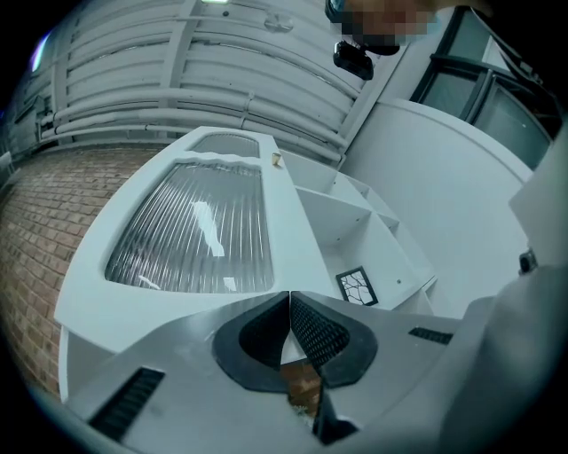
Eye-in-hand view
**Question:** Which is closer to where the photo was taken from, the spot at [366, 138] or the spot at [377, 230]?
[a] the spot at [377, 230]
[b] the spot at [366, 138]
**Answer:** [a]

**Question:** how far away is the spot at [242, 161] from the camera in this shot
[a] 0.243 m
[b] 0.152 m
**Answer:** [a]

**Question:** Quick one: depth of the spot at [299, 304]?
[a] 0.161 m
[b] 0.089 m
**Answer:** [b]

